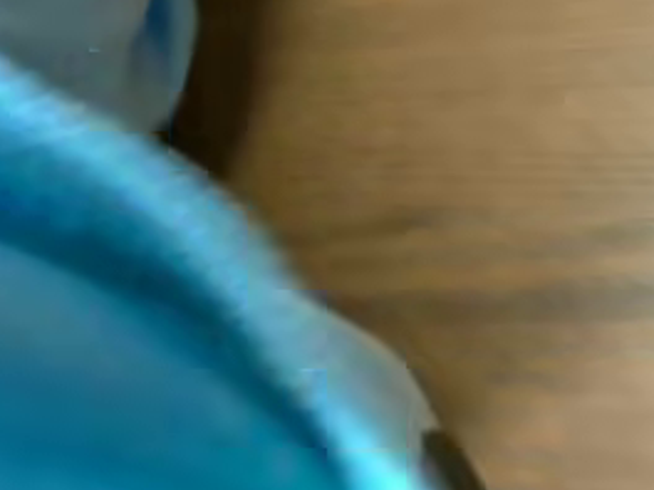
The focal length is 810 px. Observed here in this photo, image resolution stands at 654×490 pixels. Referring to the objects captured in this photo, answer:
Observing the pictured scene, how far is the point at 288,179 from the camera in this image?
28.1 centimetres

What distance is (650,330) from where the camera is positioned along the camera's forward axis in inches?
7.68

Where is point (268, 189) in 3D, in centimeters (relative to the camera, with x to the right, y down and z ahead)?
(-2.0, -2.0, 28.5)

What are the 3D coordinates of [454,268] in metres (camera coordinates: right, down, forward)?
(0.038, 0.007, 0.233)

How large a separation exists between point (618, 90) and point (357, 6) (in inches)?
4.15

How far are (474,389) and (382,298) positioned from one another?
41 mm

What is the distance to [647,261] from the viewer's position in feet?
0.653

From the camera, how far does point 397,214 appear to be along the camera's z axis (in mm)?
249

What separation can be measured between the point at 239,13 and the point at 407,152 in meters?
0.109

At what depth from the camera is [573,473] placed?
19.9cm

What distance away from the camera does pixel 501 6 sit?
0.244 metres

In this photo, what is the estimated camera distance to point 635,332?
19.7 centimetres

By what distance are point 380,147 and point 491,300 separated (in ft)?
0.217

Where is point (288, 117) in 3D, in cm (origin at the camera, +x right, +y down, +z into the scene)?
(-1.3, -4.6, 28.8)

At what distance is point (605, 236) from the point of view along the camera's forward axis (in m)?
0.207

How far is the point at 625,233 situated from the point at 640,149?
0.023 m

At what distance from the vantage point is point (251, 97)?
0.991ft
